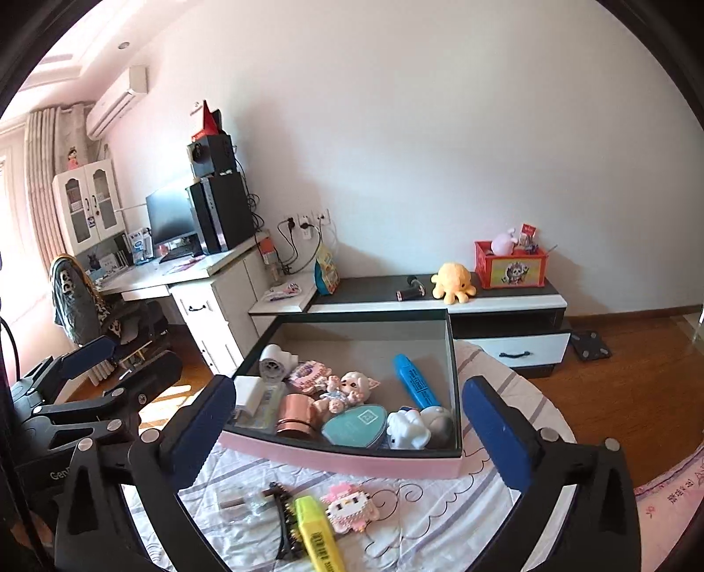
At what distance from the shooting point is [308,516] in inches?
7.48

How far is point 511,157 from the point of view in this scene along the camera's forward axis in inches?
38.64

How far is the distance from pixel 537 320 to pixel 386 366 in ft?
3.278

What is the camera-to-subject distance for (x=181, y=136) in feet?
4.104

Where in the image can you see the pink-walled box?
[339, 458]

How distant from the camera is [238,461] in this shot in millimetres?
266

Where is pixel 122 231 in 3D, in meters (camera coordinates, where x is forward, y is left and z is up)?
(1.687, 1.936, 0.608)

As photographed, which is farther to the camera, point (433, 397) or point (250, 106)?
point (250, 106)

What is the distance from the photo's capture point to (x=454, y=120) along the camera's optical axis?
0.974m

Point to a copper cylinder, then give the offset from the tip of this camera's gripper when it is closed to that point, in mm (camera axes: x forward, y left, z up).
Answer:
[295,414], offset (142, 56, -85)

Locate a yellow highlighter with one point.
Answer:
[319, 535]

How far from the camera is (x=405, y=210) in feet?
4.066

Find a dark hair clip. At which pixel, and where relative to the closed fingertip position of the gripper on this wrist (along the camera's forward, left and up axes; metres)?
(284, 524), offset (0.058, 0.060, -0.174)

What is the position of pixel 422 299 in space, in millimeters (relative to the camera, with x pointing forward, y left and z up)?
(1118, -321, 9)

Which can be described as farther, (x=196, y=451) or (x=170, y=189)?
(x=170, y=189)

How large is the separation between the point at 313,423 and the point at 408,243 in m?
1.180

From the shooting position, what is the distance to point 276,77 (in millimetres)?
1015

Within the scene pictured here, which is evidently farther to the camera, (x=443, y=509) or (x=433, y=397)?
(x=433, y=397)

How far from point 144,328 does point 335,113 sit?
1.689m

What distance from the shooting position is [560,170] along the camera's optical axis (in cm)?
92.2

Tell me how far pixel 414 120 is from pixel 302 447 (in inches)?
51.35

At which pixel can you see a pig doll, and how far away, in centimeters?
(350, 390), 29.9 centimeters

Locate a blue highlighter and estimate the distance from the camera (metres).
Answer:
[416,381], 0.321 metres
